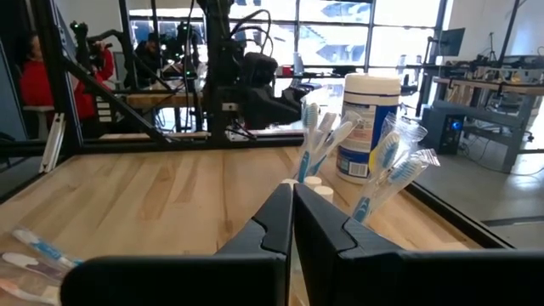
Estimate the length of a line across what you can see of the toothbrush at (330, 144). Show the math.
True size ≈ 8.6 cm
Edge pixels: (307, 172), (349, 122)
Apparent size = sqrt((349 - 307)^2 + (172 - 122)^2) = 65 px
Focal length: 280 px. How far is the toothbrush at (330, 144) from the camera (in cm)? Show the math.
Distance from the camera = focal length * true size / apparent size = 280 * 8.6 / 65 = 37.0 cm
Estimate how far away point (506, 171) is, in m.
2.798
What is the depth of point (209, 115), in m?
0.704
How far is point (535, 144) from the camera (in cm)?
306.1
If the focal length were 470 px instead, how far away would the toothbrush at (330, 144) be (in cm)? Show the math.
Distance from the camera = focal length * true size / apparent size = 470 * 8.6 / 65 = 62.2 cm
